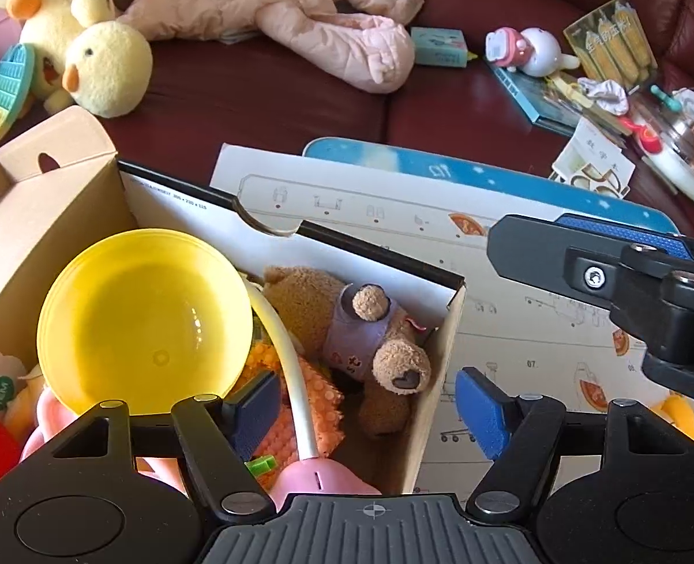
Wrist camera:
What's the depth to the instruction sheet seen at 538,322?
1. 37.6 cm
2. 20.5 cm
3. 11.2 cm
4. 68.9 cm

1

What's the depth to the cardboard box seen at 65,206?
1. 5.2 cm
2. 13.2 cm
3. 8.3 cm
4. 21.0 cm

4

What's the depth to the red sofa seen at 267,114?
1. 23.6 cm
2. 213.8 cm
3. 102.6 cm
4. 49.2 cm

4

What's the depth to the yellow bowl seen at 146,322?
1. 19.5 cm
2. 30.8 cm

1

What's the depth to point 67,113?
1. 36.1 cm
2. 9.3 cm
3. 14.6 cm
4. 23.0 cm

4

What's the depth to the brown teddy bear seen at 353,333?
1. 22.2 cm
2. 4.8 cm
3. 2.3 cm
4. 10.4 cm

1

